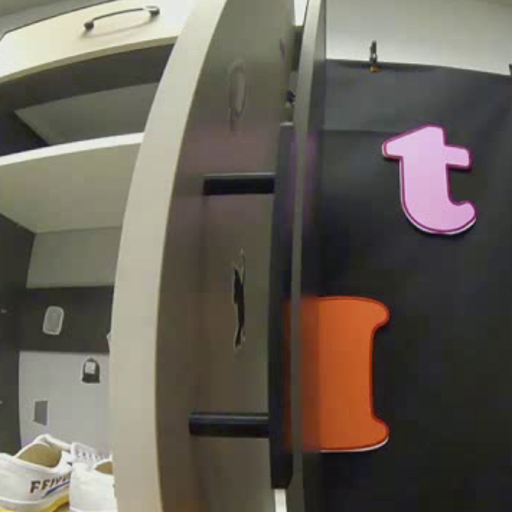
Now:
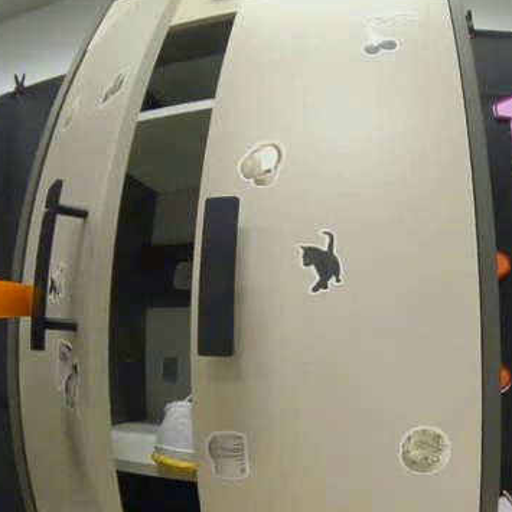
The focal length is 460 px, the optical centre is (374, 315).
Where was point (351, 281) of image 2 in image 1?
[137, 347]
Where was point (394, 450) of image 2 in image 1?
out of view
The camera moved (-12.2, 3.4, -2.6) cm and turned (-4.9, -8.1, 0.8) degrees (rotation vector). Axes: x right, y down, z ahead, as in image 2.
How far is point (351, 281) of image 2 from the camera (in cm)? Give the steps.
Same point in image 1: (137, 347)
Lens distortion: too large to triangulate
Depth ≈ 38.8 cm
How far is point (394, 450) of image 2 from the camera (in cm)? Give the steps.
Same point in image 1: out of view, so can't triangulate
Depth ≈ 37.6 cm
